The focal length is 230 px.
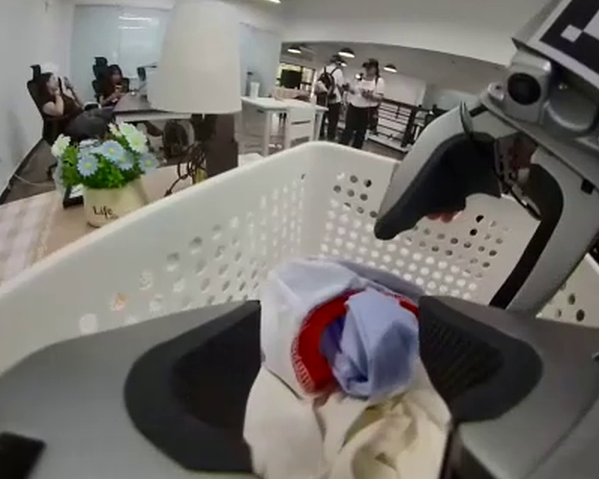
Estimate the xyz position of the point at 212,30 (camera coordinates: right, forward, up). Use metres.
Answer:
(-0.150, 0.251, 0.309)

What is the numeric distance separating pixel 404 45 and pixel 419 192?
4827 mm

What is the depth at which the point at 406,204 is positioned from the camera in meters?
0.143

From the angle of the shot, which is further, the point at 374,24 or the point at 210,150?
the point at 374,24

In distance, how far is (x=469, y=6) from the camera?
5.804ft

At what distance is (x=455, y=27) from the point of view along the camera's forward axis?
2143 millimetres

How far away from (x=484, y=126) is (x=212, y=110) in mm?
354

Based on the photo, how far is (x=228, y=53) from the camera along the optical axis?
28.6cm

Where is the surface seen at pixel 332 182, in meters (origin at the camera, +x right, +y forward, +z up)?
(0.036, 0.240, 0.062)

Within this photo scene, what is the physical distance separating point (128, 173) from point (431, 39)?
4754 millimetres

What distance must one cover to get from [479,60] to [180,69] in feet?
15.053

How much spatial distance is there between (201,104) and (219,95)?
0.111 feet

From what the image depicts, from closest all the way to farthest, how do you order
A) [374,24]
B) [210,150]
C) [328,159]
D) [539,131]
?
[539,131] → [328,159] → [210,150] → [374,24]

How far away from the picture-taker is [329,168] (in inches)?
9.15

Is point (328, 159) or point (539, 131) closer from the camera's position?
point (539, 131)

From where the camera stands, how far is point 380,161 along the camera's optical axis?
203 mm

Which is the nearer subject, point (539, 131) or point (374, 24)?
point (539, 131)

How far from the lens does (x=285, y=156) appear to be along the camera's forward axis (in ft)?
0.636

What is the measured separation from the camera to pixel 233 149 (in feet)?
1.829

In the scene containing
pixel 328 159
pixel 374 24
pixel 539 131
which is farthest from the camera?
pixel 374 24

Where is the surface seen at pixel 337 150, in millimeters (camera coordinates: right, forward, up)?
(38, 217, 91)

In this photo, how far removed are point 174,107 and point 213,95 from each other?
6.3 centimetres

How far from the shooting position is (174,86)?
27.4 cm
